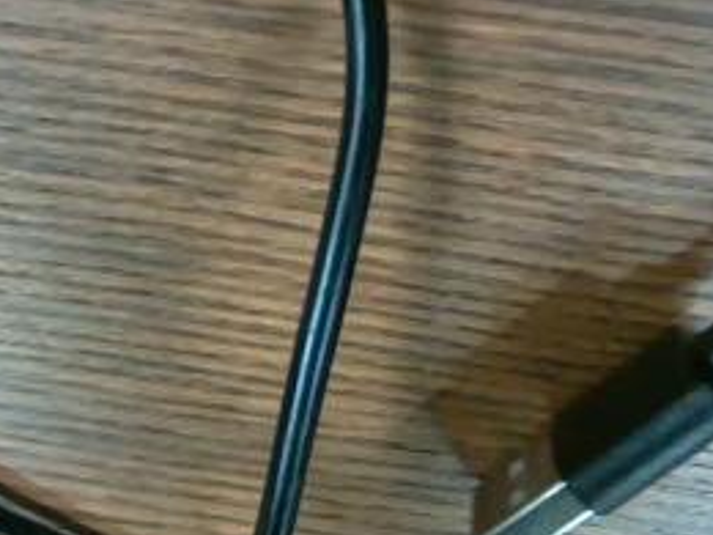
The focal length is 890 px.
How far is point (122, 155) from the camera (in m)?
0.086
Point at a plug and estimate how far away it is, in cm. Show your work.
Position in the image: (659, 410)
Edge pixels: (581, 395), (645, 487)
Span in the image = √((645 − 581)² + (487 − 395)²) = 112 px
Physical span ≈ 1.1 cm
Distance = focal length × physical span / span in the image = 890 × 1.1 / 112 = 8.7 cm
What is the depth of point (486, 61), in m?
0.078
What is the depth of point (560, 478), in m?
0.088
